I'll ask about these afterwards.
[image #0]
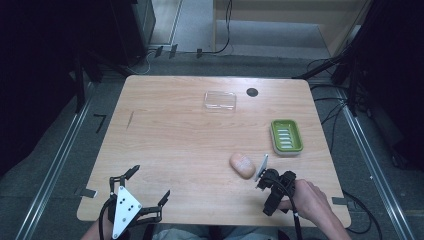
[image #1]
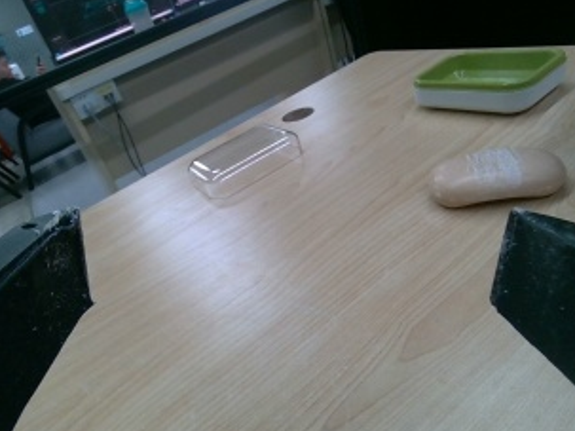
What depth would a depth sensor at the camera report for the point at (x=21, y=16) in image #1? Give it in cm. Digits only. 309.7
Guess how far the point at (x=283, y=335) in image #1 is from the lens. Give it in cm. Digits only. 28.8
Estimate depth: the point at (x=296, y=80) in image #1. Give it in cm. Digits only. 158.1
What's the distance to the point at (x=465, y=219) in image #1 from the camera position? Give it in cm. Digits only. 33.3
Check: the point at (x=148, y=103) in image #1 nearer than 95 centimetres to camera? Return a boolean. false
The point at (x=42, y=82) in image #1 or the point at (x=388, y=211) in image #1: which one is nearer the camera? point at (x=388, y=211) in image #1
